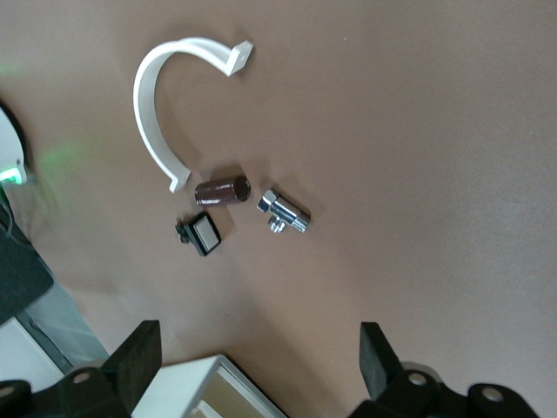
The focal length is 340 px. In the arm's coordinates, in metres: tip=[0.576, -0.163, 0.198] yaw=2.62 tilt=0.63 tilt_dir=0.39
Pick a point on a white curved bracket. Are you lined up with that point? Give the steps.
White curved bracket: at (229, 60)
Going straight down, the gripper lands at: (356, 170)
Offset right in the picture ≈ -0.114 m
Offset up in the picture ≈ 0.096 m
Picture right, in the arm's axes = (cos(yaw), sin(yaw)) = (cos(2.62), sin(2.62)) = (-0.867, 0.498)
Picture up, in the arm's axes = (-sin(yaw), cos(yaw)) = (-0.498, -0.867)
Move = offset right * picture right + offset up * picture up = -0.114 * (-0.867, 0.498) + 0.096 * (-0.498, -0.867) = (0.051, -0.140) m
New position = tip + move = (0.576, -0.163) + (0.051, -0.140) = (0.627, -0.303) m
Distance to move = sqrt(0.051^2 + (-0.140)^2) = 0.149 m
Lined up (within 0.02 m)? 0.149 >= 0.02, so no
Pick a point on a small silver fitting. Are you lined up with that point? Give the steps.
Small silver fitting: at (285, 213)
Going straight down, the gripper lands at: (356, 170)
Offset right in the picture ≈ -0.068 m
Offset up in the picture ≈ -0.056 m
Picture right, in the arm's axes = (cos(yaw), sin(yaw)) = (cos(2.62), sin(2.62)) = (-0.867, 0.498)
Picture up, in the arm's axes = (-sin(yaw), cos(yaw)) = (-0.498, -0.867)
Move = offset right * picture right + offset up * picture up = -0.068 * (-0.867, 0.498) + (-0.056) * (-0.498, -0.867) = (0.087, 0.015) m
New position = tip + move = (0.576, -0.163) + (0.087, 0.015) = (0.663, -0.148) m
Distance to move = sqrt(0.087^2 + 0.015^2) = 0.088 m
Lined up (within 0.02 m)? 0.088 >= 0.02, so no
